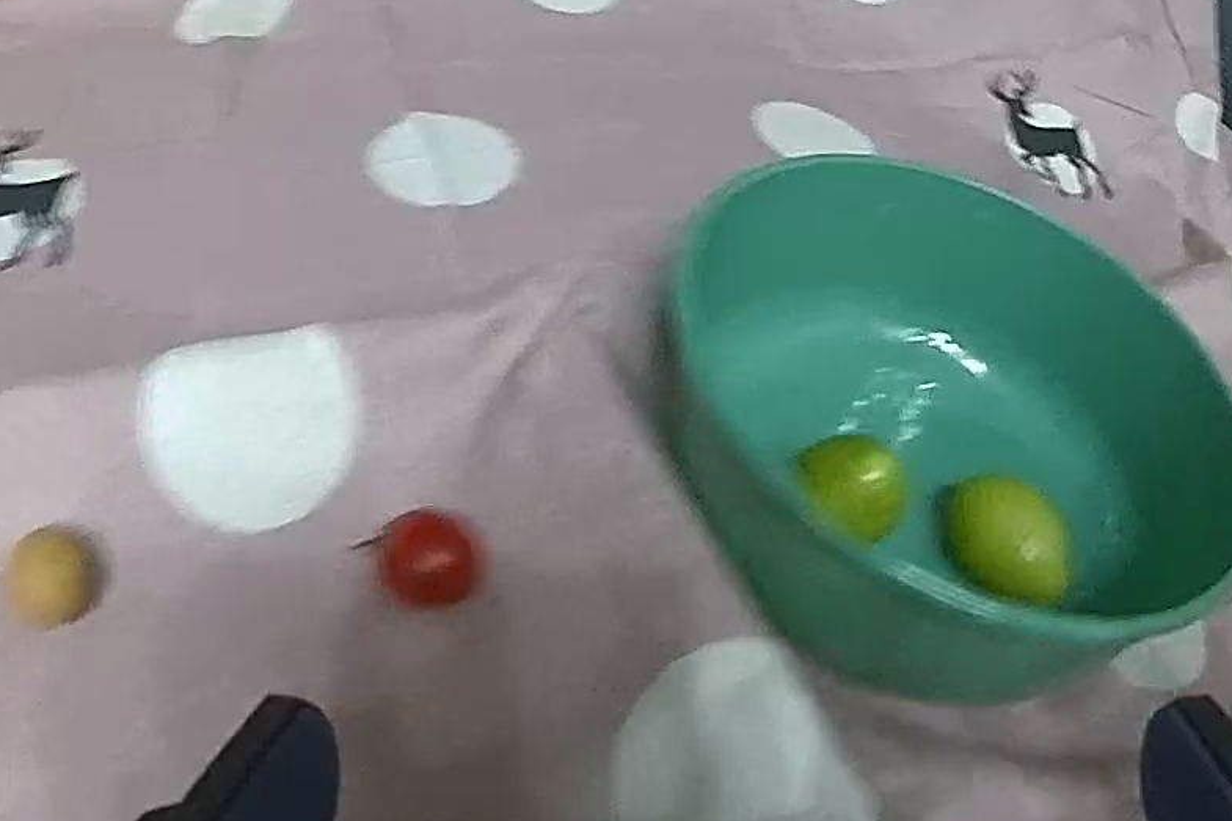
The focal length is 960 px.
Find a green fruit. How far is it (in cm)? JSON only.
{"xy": [1003, 534], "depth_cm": 31.0}
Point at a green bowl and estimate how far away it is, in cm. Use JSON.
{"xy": [907, 308], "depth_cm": 38.7}
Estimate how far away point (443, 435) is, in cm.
29.4
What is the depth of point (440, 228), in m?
0.37
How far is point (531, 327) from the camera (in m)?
0.31
